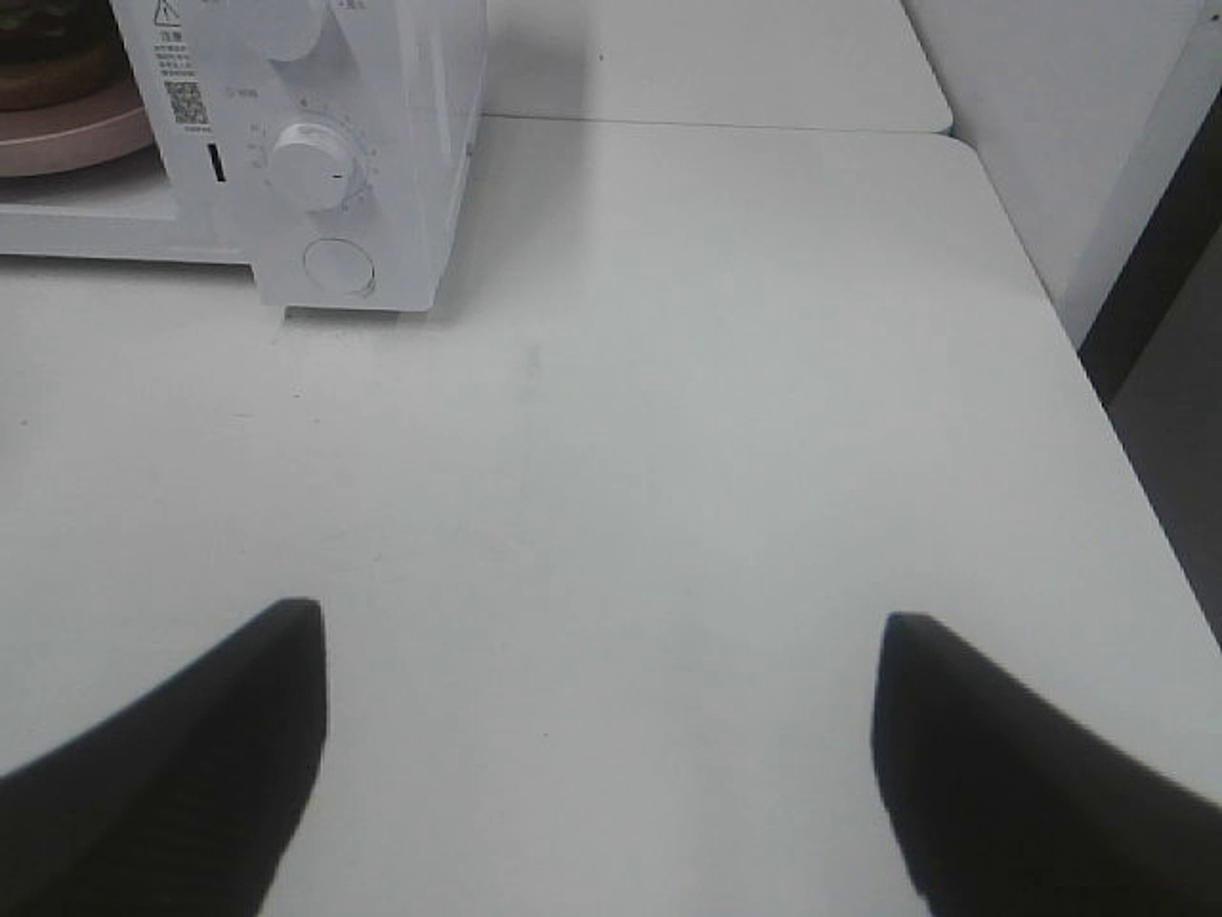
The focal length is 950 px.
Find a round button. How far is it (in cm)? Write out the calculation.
Pixel: (337, 262)
Opposite edges: (304, 266), (373, 266)
Size in the image = 373 - 304 = 69 px
Physical size ~ 3.5 cm
Distance from the camera = focal length * physical size / size in the image = 950 * 3.5 / 69 = 48.2 cm
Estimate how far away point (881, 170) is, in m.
0.659
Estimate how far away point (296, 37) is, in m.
0.392
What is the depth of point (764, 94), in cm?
71.9
